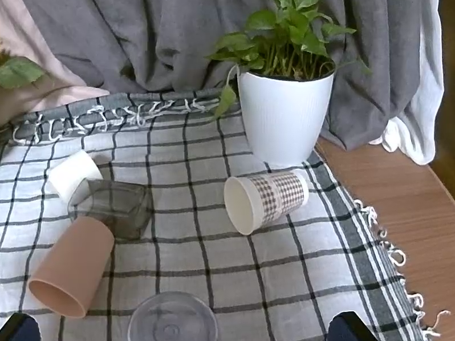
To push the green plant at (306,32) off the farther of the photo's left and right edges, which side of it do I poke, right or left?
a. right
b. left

a. right

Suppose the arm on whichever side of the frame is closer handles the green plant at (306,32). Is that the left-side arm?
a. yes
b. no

b. no

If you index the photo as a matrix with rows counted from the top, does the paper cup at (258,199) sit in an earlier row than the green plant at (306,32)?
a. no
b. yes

a. no

